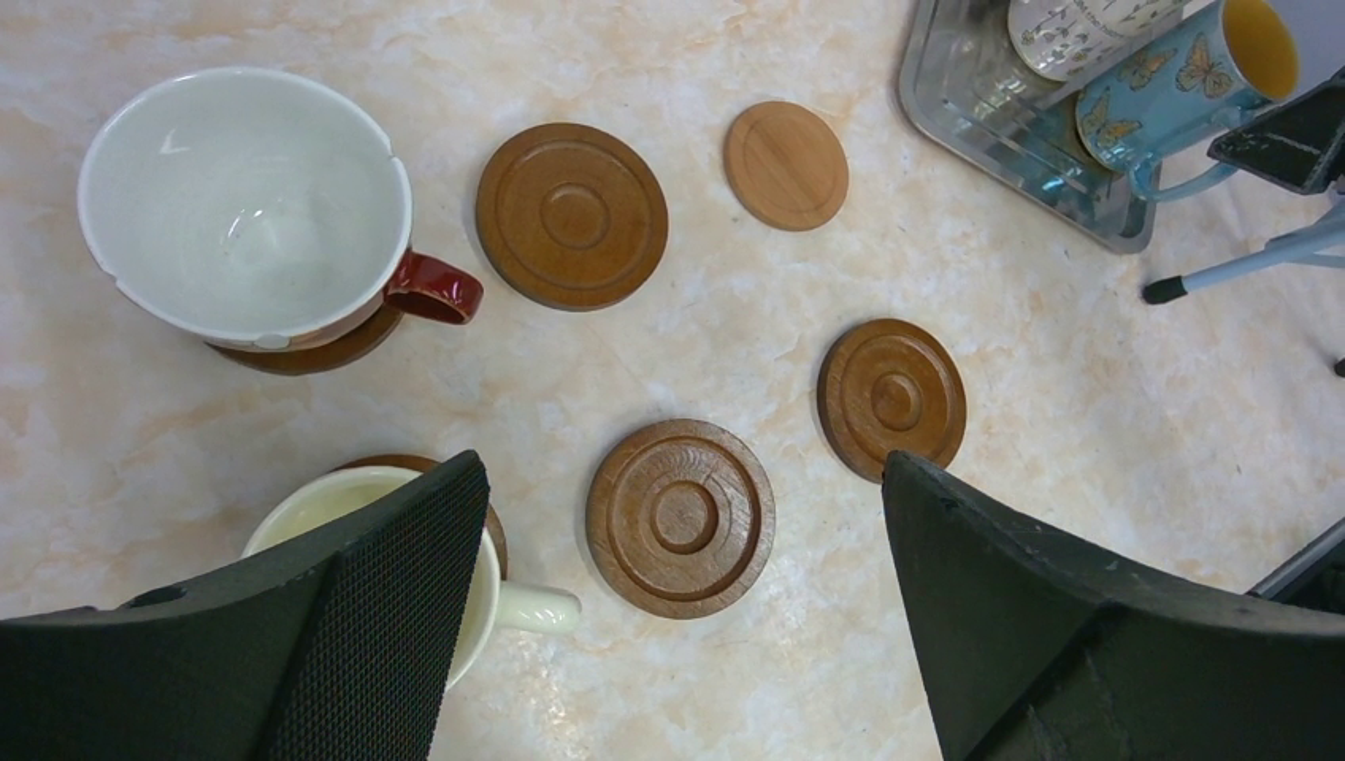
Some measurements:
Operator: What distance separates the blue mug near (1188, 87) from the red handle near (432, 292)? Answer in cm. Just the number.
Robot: 52
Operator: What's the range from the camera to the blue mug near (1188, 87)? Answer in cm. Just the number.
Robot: 47
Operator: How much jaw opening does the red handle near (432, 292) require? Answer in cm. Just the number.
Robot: 4
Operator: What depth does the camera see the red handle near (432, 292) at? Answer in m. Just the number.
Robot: 0.29
